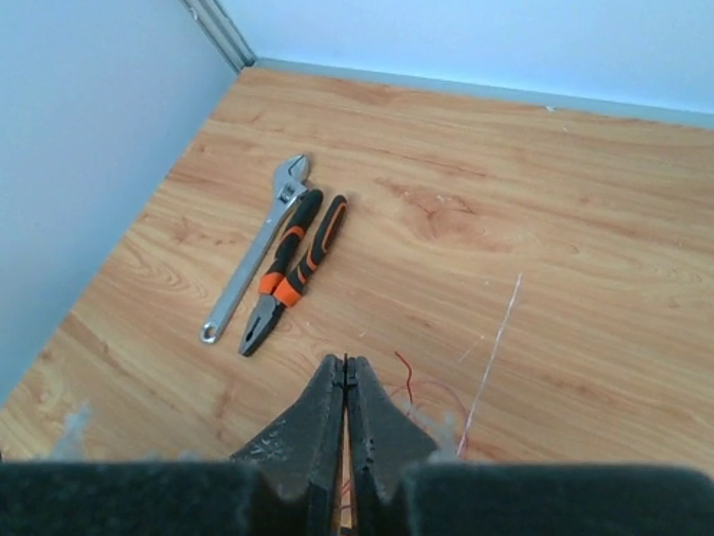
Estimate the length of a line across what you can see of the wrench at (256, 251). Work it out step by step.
Actual size ~ 24.2 cm
Edge pixels: (215, 342), (302, 155)
Size in the image = sqrt((302 - 215)**2 + (342 - 155)**2) = 206 px
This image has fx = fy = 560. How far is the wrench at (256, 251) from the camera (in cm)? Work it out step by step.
Depth = focal length * actual size / size in the image = 560 * 24.2 / 206 = 65.8 cm
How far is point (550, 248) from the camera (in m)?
0.49
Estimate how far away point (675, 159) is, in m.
0.48
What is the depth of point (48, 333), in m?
0.79
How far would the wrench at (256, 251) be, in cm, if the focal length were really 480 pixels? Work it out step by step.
Depth = focal length * actual size / size in the image = 480 * 24.2 / 206 = 56.4 cm
